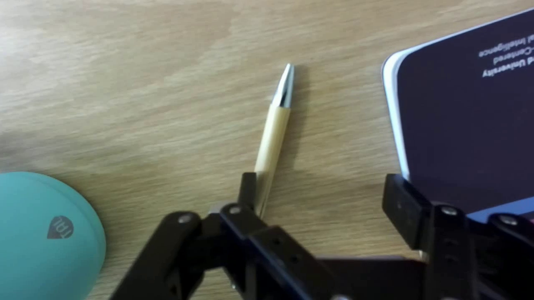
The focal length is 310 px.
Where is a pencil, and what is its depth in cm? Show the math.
Position in the image: (271, 139)
Edges: (261, 137), (283, 142)
Size in the image = sqrt((283 - 261)**2 + (142 - 137)**2) = 23 px
Real size ~ 1.2 cm
Depth = focal length * real size / size in the image = 310 * 1.2 / 23 = 16.2 cm
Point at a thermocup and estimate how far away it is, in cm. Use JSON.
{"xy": [37, 262], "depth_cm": 13.5}
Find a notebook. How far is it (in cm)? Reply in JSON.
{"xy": [467, 125], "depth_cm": 15.5}
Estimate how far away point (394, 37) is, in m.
0.153
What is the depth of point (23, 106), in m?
0.164
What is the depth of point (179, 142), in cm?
16.8
